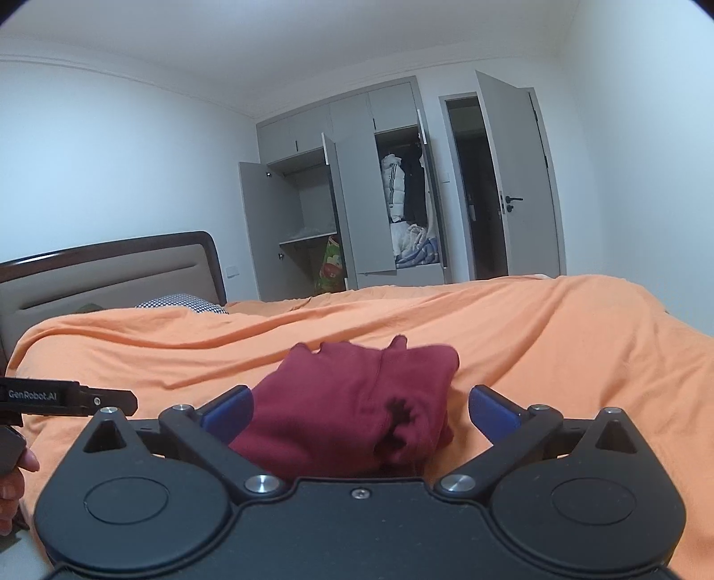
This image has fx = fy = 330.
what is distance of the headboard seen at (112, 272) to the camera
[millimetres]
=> 1485 mm
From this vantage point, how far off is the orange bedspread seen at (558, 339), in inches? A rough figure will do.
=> 20 in
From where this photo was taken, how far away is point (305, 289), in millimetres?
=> 3895 mm
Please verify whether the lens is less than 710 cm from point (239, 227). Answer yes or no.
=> yes
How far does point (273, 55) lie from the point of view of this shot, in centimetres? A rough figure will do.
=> 225 cm
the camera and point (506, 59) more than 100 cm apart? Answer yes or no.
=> yes
